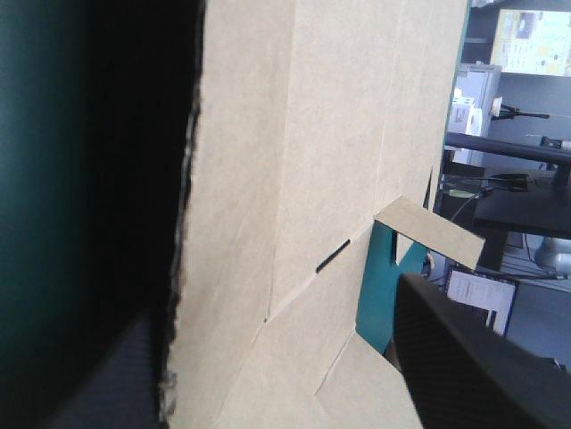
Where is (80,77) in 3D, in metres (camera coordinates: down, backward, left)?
(-0.026, -0.099, 0.045)

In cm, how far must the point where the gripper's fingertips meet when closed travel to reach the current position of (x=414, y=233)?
29.3

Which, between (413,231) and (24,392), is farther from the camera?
(413,231)

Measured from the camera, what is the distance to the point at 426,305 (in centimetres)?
9.7

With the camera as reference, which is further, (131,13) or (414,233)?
(414,233)

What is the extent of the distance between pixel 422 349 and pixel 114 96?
0.308 feet

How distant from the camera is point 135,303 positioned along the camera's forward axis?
100mm

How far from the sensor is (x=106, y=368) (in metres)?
0.077

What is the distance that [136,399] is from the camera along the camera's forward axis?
0.302 feet

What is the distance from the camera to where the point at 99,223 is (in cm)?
11.1

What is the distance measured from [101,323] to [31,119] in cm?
4.4

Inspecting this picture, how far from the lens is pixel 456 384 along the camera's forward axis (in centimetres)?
8.4

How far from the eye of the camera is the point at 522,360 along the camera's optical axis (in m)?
0.076

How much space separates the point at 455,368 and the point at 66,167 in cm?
9.1

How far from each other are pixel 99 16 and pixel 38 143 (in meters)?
0.032

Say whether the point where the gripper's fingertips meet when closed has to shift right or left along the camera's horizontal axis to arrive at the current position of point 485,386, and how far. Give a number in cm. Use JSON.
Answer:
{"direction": "right", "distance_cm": 3.1}

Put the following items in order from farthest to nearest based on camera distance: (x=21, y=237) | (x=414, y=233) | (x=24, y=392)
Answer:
(x=414, y=233) > (x=21, y=237) > (x=24, y=392)

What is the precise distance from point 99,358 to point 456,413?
66 millimetres

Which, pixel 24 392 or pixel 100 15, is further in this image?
pixel 100 15

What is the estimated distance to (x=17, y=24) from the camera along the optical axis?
85 mm

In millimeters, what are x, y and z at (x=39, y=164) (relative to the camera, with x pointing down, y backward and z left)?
(-6, -94, 51)

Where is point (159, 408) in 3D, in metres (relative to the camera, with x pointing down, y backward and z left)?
(0.050, -0.104, 0.029)

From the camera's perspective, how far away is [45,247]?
0.324 feet

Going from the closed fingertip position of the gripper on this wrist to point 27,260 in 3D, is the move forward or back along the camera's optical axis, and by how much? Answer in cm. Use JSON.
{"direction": "back", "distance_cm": 2.4}

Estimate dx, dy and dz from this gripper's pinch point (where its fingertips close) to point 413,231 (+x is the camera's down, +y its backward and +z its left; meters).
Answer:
(0.004, -0.274, -0.116)

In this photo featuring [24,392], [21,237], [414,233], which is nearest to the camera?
[24,392]
